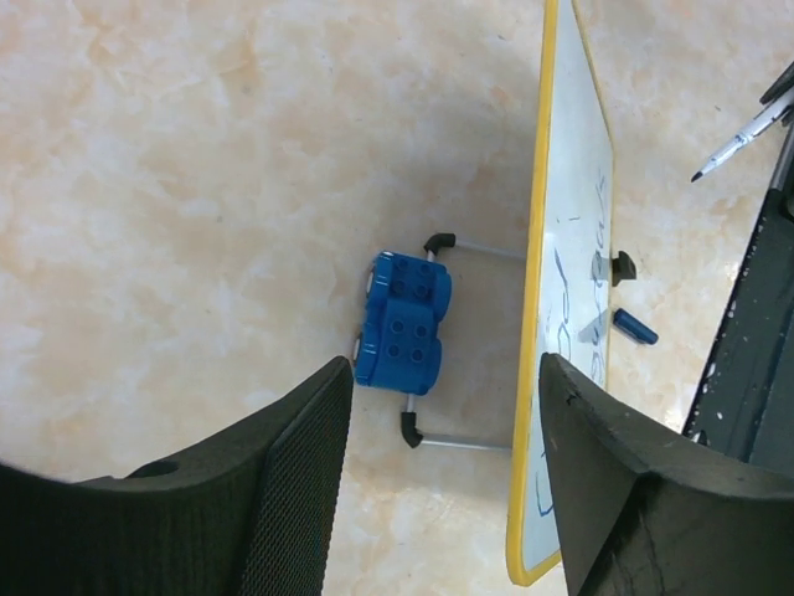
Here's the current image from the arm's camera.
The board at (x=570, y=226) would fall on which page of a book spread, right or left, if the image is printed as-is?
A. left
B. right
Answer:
B
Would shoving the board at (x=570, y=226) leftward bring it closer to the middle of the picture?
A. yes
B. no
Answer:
A
